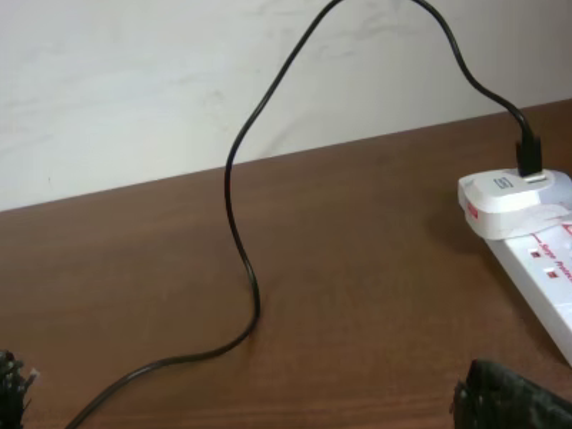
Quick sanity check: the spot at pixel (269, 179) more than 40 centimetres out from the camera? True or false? True
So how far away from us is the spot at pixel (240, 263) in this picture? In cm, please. 42.8 centimetres
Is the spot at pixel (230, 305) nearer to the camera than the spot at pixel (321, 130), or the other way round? The spot at pixel (230, 305)
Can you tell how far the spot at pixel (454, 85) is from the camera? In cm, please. 59.0 centimetres
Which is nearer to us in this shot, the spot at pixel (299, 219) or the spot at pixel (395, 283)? The spot at pixel (395, 283)
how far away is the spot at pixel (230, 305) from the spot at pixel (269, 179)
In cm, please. 22.3 centimetres
